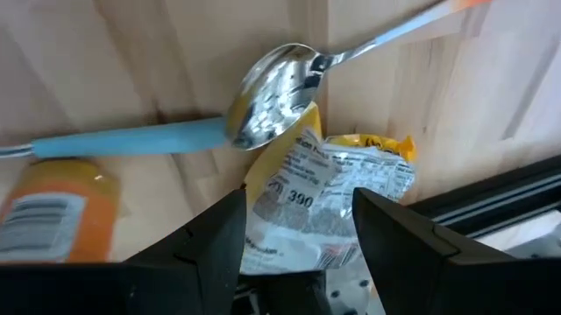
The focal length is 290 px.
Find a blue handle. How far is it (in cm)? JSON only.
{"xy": [131, 138], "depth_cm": 14.1}
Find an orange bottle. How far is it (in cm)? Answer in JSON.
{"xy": [57, 206], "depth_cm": 13.2}
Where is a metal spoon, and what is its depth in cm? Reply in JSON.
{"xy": [276, 92], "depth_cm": 13.7}
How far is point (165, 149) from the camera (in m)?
0.15
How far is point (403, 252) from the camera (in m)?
0.08
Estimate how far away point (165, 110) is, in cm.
14.6
